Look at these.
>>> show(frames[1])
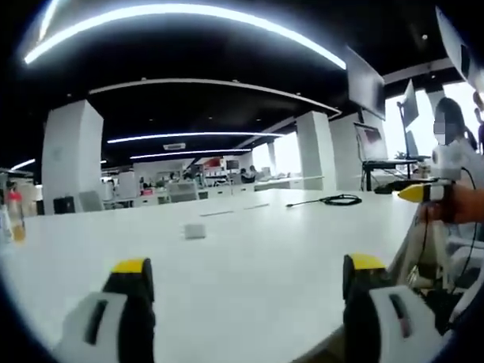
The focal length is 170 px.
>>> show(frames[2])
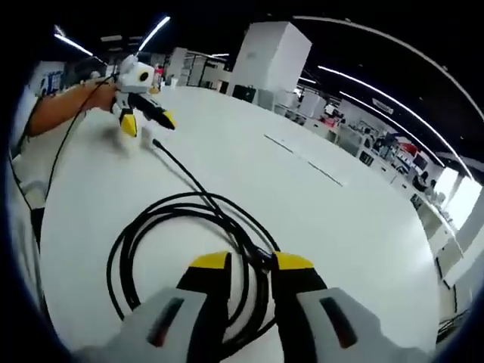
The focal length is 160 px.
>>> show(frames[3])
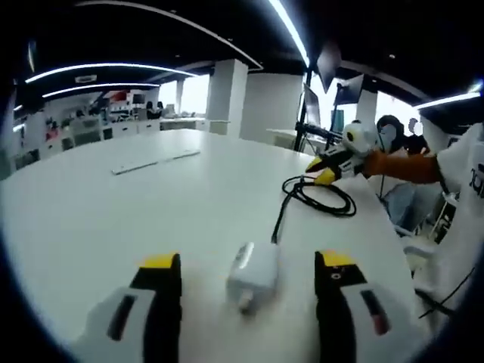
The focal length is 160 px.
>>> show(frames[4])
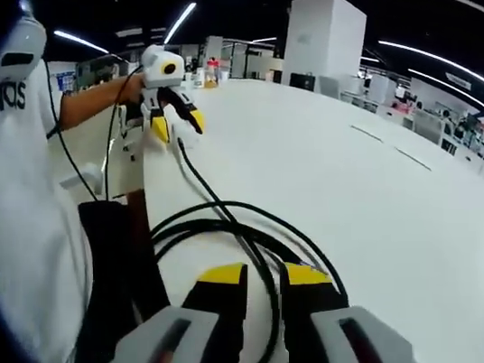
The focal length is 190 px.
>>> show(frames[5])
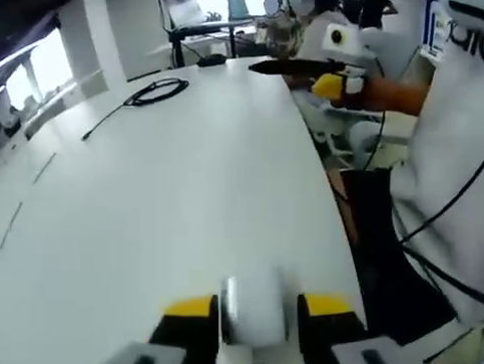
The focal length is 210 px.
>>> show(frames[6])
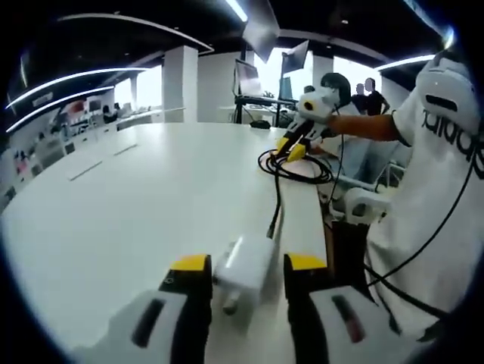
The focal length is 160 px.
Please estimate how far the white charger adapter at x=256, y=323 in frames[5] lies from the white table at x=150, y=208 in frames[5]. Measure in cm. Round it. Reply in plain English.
16 centimeters or so.
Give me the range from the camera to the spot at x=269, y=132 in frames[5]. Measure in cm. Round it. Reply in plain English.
The depth is 27 centimeters.
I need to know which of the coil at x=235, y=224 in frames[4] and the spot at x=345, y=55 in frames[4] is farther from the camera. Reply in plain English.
It would be the spot at x=345, y=55 in frames[4].
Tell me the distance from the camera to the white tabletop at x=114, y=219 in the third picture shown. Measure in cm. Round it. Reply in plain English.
Maybe 16 centimeters.
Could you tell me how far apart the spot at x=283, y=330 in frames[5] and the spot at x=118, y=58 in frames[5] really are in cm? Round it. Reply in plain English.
Straight line: 510 centimeters.
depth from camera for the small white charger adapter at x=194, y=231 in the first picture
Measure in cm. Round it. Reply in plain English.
Looks like 37 centimeters.
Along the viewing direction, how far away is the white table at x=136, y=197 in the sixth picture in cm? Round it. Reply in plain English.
Depth: 21 centimeters.
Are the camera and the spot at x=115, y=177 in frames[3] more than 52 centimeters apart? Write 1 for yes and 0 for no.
0
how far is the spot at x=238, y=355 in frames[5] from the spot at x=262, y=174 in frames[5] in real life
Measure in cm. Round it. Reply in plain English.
Estimated: 17 centimeters.
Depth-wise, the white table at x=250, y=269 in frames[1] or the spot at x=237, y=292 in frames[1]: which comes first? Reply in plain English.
The spot at x=237, y=292 in frames[1].
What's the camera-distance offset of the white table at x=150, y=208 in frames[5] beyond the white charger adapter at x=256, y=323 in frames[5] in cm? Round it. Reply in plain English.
by 12 centimeters
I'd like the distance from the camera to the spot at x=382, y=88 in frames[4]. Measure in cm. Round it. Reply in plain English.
It's roughly 176 centimeters from the lens.
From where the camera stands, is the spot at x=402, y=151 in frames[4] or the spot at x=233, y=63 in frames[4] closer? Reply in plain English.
The spot at x=402, y=151 in frames[4] is the nearer one.
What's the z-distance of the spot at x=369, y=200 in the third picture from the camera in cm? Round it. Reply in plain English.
Somewhere near 33 centimeters.
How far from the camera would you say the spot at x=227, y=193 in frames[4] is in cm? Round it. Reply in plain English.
About 21 centimeters from the camera.
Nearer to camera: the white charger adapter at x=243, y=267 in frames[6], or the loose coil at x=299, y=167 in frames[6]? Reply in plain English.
Pretty sure it's the white charger adapter.
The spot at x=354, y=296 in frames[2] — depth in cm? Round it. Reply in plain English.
The depth is 12 centimeters.
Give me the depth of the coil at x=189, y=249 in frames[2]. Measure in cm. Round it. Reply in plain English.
Looks like 13 centimeters.
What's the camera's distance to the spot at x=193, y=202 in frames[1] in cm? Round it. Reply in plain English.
Its depth is about 111 centimeters.
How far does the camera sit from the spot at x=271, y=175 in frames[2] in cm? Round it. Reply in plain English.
Its depth is about 30 centimeters.
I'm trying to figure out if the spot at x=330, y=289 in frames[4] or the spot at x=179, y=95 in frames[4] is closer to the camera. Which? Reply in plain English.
The spot at x=330, y=289 in frames[4].
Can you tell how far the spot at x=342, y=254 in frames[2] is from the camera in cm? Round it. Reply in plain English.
18 centimeters from the camera.
